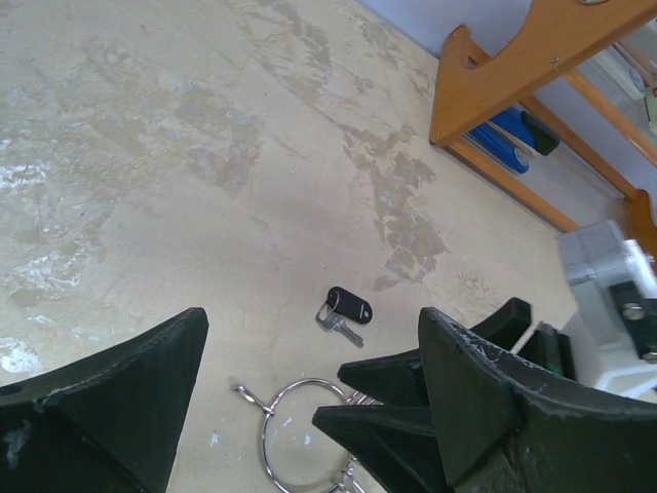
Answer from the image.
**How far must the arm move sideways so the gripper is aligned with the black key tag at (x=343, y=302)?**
Should be 1.7 centimeters to the right.

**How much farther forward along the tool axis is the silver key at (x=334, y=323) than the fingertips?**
10.1 centimeters along the approach axis.

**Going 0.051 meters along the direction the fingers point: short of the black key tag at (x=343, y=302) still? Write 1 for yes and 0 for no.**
1

